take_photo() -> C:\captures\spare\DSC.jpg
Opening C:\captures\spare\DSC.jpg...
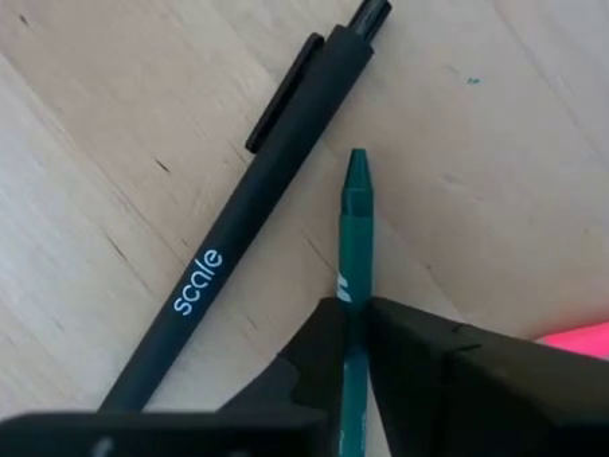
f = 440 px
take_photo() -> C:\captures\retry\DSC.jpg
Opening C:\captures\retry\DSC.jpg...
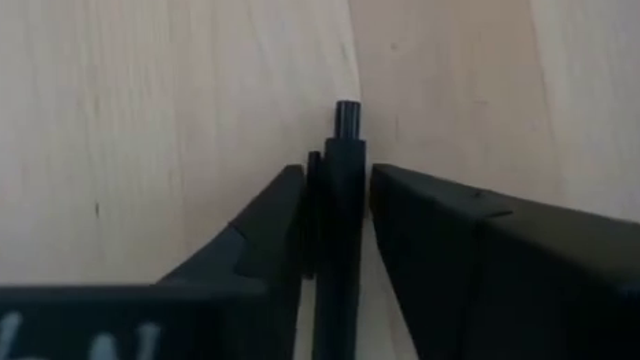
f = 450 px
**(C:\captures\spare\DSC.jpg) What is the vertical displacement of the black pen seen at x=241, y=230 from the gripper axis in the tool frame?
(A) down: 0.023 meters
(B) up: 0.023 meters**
(B)

